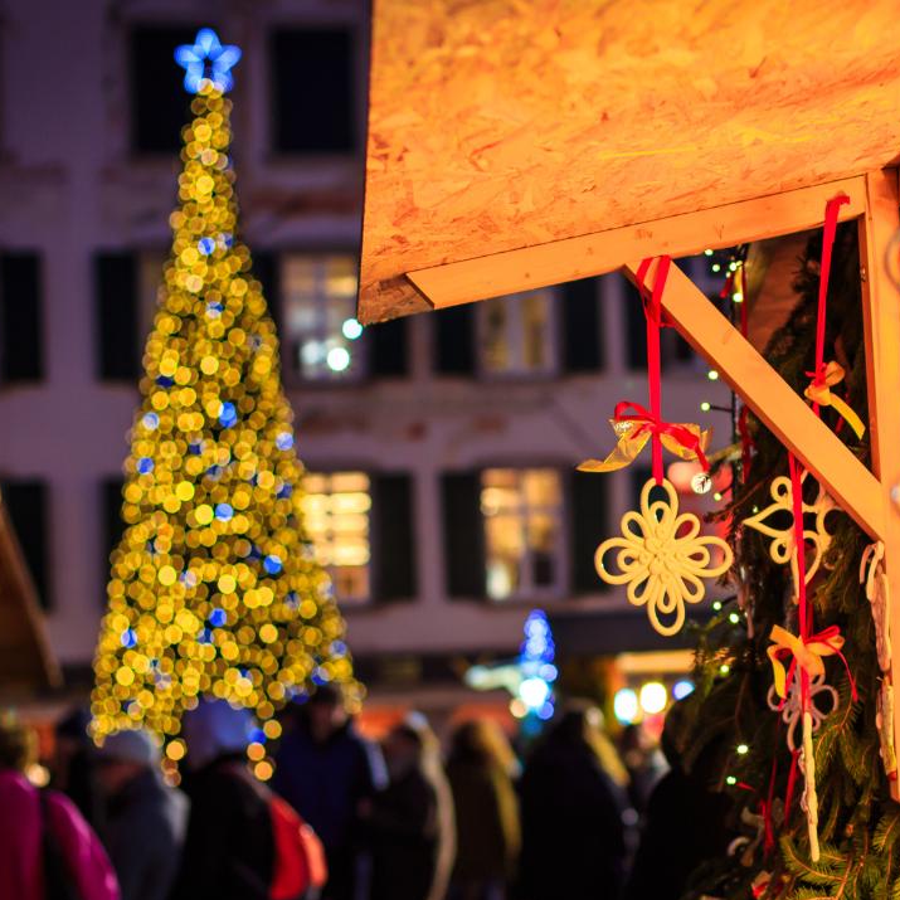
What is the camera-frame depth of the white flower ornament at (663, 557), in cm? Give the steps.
Edge pixels: (622, 515), (705, 596)
True span parallel to the image plane ≈ 25.0 cm
Span in pixels = sqrt((705 - 622)^2 + (596 - 515)^2) = 116 px
Focal length ≈ 1920 px
Distance from the camera = focal length * true span / span in pixels = 1920 * 25.0 / 116 = 413.8 cm
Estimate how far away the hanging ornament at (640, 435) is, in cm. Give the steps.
Edge pixels: (578, 467), (708, 462)
True span parallel to the image plane ≈ 28.3 cm
Span in pixels = sqrt((708 - 578)^2 + (467 - 462)^2) = 130 px
Distance from the camera = focal length * true span / span in pixels = 1920 * 28.3 / 130 = 418.0 cm
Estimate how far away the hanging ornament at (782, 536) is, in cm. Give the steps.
Edge pixels: (745, 518), (817, 570)
True span parallel to the image plane ≈ 19.3 cm
Span in pixels = sqrt((817 - 745)^2 + (570 - 518)^2) = 89 px
Distance from the camera = focal length * true span / span in pixels = 1920 * 19.3 / 89 = 416.4 cm
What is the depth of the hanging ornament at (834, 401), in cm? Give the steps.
Edge pixels: (808, 386), (865, 431)
True span parallel to the image plane ≈ 15.5 cm
Span in pixels = sqrt((865 - 808)^2 + (431 - 386)^2) = 73 px
Distance from the camera = focal length * true span / span in pixels = 1920 * 15.5 / 73 = 407.7 cm
